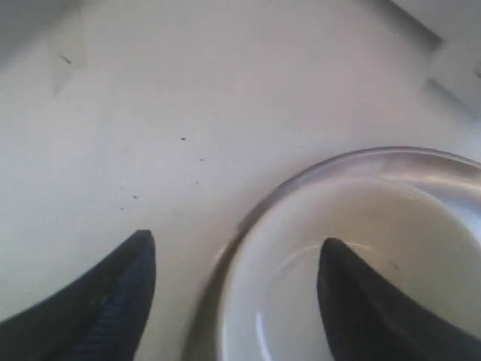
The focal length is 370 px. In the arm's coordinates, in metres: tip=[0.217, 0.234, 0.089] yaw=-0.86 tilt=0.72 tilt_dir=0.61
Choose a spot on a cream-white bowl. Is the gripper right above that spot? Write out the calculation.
Cream-white bowl: at (278, 301)
Where the gripper would land: (221, 278)
Offset right in the picture ≈ 0.028 m
Offset up in the picture ≈ -0.012 m
Picture right, in the arm's axes = (cos(yaw), sin(yaw)) = (cos(-0.86), sin(-0.86)) = (0.652, -0.758)
Picture up, in the arm's axes = (-sin(yaw), cos(yaw)) = (0.758, 0.652)
Move = offset right × picture right + offset up × picture up = 0.028 × (0.652, -0.758) + (-0.012) × (0.758, 0.652) = (0.009, -0.029) m
Target = tip + move = (0.217, 0.234) + (0.009, -0.029) = (0.226, 0.205) m
Distance to move = √(0.009² + (-0.029)²) = 0.030 m
Lined up (within 0.02 m)? 0.030 ≥ 0.02, so no
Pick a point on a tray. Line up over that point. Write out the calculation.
Tray: at (451, 189)
Where the gripper would land: (221, 278)
Offset right in the picture ≈ 0.122 m
Offset up in the picture ≈ 0.047 m
Picture right, in the arm's axes = (cos(yaw), sin(yaw)) = (cos(-0.86), sin(-0.86)) = (0.652, -0.758)
Picture up, in the arm's axes = (-sin(yaw), cos(yaw)) = (0.758, 0.652)
Move = offset right × picture right + offset up × picture up = 0.122 × (0.652, -0.758) + 0.047 × (0.758, 0.652) = (0.115, -0.062) m
Target = tip + move = (0.217, 0.234) + (0.115, -0.062) = (0.332, 0.172) m
Distance to move = √(0.115² + (-0.062)²) = 0.131 m
Lined up already (within 0.02 m)? 0.131 ≥ 0.02, so no
